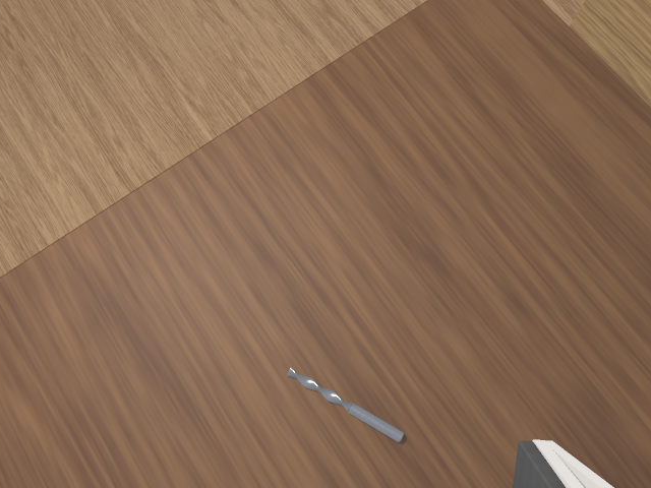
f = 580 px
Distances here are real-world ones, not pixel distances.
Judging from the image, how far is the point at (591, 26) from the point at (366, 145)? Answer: around 18.6 inches
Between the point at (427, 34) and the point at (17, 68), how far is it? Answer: around 44.4 inches
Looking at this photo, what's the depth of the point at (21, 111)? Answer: around 47.7 inches
